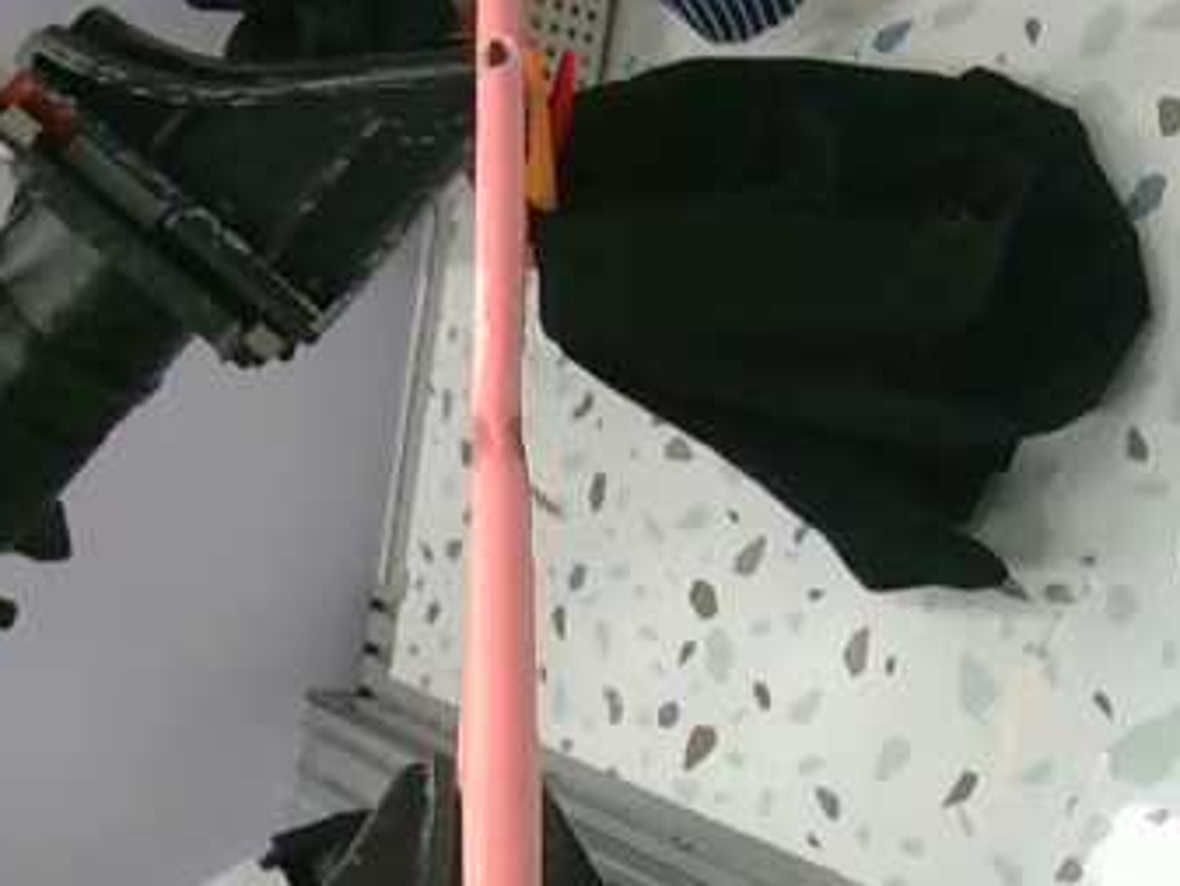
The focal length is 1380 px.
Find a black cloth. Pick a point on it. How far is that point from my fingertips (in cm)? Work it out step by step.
Where the fingertips would meet: at (476, 800), depth ≈ 14.9 cm
Black cloth: at (838, 278), depth ≈ 41.3 cm
Ahead = object depth - fingertip depth = 41.3 - 14.9 = 26.4 cm
Right of the fingertips ≈ 10.6 cm
Down from the fingertips ≈ -12.5 cm
Distance = √(ahead² + right² + down²) = √(26.4² + 10.6² + (-12.5)²) = 31.1 cm
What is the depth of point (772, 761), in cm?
59.3
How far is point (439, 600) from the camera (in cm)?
82.4
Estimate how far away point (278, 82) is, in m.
0.34
